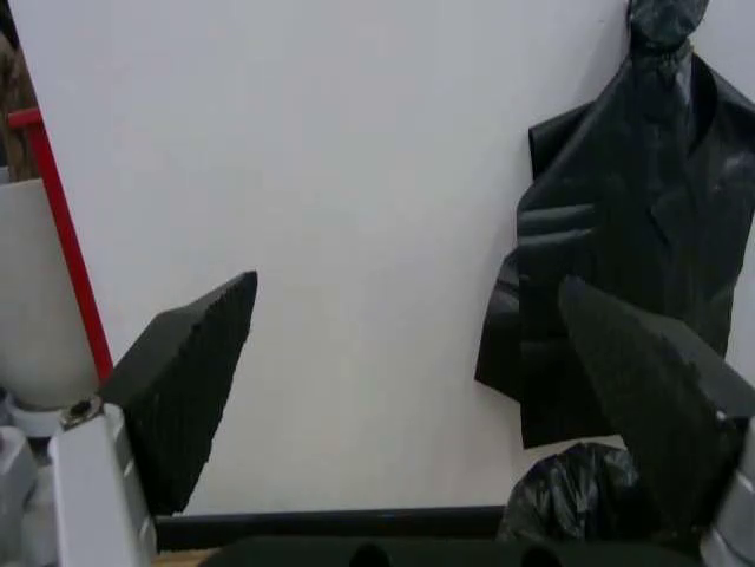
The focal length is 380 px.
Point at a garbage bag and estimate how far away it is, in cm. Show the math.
Location: (638, 206)
Endpoints: (519, 204), (744, 249)
Size in the image = sqrt((744 - 519)**2 + (249 - 204)**2) = 229 px
Physical size ~ 26.8 cm
Distance from the camera = focal length * physical size / size in the image = 380 * 26.8 / 229 = 44.5 cm
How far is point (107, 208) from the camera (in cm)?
49.6
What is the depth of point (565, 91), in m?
0.418
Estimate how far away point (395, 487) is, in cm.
52.5
